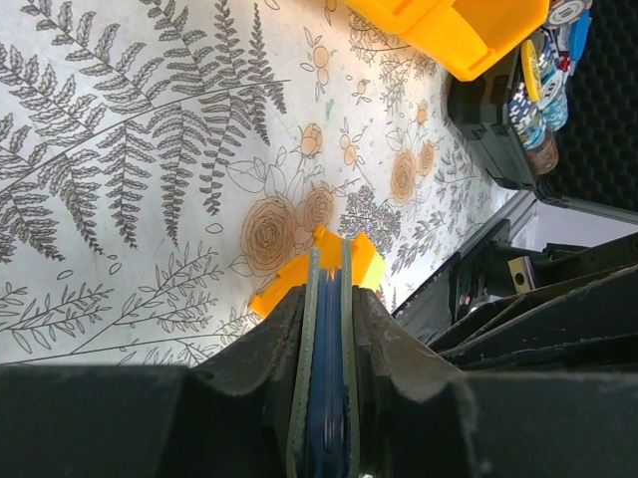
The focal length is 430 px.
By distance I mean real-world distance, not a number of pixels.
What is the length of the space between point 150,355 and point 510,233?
1.863ft

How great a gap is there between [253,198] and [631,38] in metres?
0.569

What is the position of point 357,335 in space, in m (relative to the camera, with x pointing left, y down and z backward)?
(-0.009, 0.022, -0.097)

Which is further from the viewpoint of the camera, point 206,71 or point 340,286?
point 206,71

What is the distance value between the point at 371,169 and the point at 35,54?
19.9 centimetres

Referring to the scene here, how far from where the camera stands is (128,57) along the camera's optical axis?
15.0 cm

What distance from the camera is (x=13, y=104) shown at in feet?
0.415

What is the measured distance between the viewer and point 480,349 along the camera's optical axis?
150 mm

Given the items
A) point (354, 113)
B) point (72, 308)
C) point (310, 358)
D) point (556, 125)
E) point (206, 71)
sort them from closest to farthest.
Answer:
1. point (310, 358)
2. point (72, 308)
3. point (206, 71)
4. point (354, 113)
5. point (556, 125)

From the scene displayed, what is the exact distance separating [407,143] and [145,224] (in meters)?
0.218

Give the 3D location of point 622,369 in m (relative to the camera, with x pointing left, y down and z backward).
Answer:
(-0.094, 0.041, -0.127)

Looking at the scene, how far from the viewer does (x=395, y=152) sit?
311 mm

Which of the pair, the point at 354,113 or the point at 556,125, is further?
the point at 556,125

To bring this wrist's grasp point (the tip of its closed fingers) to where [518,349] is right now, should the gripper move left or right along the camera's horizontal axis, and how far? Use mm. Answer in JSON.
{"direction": "right", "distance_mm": 65}

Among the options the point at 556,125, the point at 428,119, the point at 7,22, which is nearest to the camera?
the point at 7,22

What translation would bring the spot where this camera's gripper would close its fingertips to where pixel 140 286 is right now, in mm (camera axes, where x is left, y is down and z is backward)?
(73, -2, -19)

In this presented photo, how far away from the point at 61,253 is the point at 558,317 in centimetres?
16.6

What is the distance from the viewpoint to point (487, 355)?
0.148 metres

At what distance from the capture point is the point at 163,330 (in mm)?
179

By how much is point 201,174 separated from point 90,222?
48mm

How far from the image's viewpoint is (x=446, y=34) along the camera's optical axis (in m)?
0.253

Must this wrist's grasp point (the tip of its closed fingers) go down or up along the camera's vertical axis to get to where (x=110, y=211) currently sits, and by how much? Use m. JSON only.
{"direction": "up", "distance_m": 0.030}

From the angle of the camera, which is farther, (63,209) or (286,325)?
(63,209)

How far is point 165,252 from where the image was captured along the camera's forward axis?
174 millimetres

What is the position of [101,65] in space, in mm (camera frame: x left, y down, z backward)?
(71, -57, -143)

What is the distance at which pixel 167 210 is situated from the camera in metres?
0.172

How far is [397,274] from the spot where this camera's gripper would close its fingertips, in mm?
207
